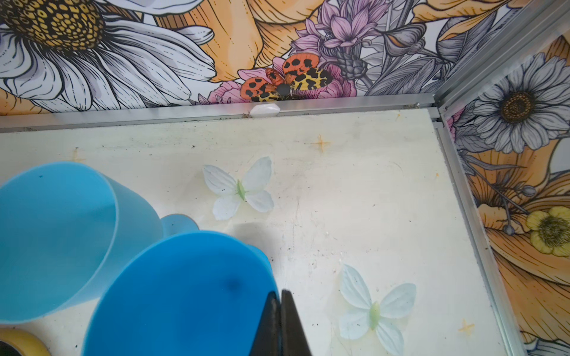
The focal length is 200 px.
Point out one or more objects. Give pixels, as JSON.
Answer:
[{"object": "blue glass", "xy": [185, 293]}]

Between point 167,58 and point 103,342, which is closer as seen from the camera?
point 103,342

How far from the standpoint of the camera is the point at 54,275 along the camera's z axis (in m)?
0.14

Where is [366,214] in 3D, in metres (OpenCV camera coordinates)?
(0.130, 0.037, 0.298)

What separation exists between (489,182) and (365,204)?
9.06 inches

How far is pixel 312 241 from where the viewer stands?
0.930 feet

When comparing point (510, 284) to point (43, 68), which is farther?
point (510, 284)

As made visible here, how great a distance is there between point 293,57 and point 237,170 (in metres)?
0.17

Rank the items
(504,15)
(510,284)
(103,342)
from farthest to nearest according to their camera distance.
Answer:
(510,284)
(504,15)
(103,342)

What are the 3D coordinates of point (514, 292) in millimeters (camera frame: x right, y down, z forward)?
(372, 152, 313)

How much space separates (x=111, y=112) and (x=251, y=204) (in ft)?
0.94

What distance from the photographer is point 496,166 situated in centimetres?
32.7

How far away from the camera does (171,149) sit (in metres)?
0.31

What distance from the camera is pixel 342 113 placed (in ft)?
1.12

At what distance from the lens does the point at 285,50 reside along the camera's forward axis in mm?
274

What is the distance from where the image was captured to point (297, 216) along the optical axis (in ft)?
0.96

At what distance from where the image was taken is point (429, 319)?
0.27 m

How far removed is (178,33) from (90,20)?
0.287ft
